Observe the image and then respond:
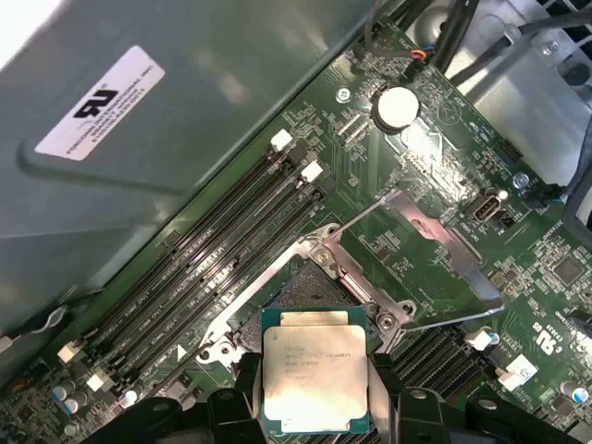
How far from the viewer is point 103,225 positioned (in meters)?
0.135

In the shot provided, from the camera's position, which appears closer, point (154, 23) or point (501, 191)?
point (154, 23)

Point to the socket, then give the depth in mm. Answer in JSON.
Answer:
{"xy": [298, 289], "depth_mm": 187}

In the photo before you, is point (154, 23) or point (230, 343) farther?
point (230, 343)

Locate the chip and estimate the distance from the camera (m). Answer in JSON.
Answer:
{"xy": [313, 374], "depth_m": 0.152}

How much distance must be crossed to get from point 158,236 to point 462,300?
6.37 inches

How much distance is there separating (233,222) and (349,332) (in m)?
0.079

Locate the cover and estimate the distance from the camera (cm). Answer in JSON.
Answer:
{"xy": [443, 238], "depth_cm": 18.8}

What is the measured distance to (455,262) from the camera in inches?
7.43

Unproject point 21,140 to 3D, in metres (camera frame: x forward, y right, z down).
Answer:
(0.069, -0.052, -0.016)

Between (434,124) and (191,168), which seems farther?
(434,124)

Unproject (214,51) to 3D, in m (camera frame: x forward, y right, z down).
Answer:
(0.096, -0.021, -0.046)

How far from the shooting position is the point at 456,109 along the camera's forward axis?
0.186 metres

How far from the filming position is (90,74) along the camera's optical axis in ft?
0.227

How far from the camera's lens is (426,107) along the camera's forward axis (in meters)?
0.186

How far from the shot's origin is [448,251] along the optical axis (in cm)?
18.9

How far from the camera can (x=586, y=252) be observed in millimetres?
189

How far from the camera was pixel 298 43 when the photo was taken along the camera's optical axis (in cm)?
13.8

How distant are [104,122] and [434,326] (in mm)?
173

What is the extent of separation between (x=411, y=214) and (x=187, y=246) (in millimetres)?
116
